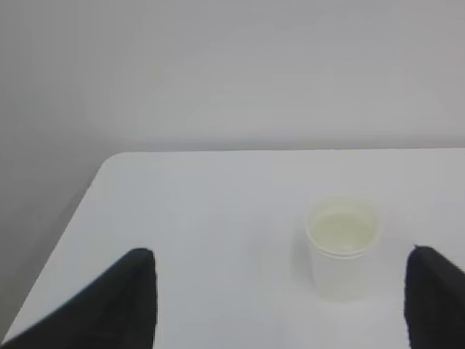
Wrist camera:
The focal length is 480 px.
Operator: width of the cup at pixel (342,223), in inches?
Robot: Approximately 2.3 in
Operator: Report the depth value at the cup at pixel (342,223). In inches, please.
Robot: Approximately 18.0 in
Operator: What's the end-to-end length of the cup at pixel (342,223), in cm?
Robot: Approximately 10.0 cm
